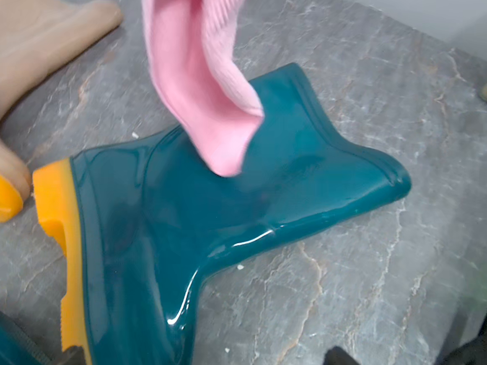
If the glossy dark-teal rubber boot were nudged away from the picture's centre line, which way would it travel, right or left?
left

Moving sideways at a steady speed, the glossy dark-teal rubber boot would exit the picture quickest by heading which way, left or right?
left

